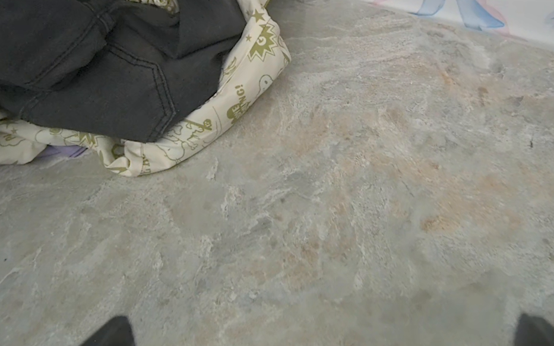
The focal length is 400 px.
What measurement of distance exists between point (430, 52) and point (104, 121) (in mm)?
375

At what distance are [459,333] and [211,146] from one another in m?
0.281

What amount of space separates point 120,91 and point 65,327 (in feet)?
0.616

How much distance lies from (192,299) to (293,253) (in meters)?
0.085

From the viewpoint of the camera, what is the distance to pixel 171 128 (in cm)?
41.2

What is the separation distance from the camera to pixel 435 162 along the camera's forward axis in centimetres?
38.3

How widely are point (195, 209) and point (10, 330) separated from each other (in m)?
0.156

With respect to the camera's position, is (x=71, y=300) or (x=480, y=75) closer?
(x=71, y=300)

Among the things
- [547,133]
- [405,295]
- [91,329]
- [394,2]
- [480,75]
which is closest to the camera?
[405,295]

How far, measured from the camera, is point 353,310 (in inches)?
12.73

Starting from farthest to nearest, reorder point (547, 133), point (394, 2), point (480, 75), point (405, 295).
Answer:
point (394, 2) → point (480, 75) → point (547, 133) → point (405, 295)

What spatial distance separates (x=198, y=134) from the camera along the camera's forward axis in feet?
1.363

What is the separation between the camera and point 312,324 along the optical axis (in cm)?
32.3

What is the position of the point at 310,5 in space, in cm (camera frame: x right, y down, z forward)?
(5.0, -23.2, 55.8)

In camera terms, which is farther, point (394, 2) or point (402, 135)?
point (394, 2)

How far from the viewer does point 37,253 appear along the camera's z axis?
394mm

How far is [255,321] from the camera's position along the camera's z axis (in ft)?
1.083

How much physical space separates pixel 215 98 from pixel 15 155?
8.03 inches

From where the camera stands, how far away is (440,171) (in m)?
0.377

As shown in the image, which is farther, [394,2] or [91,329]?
[394,2]

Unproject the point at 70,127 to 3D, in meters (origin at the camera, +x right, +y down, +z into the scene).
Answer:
(-0.195, -0.045, 0.412)

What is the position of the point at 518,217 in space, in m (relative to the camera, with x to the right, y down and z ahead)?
(0.216, 0.037, 0.341)

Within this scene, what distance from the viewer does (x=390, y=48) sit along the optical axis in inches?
19.07
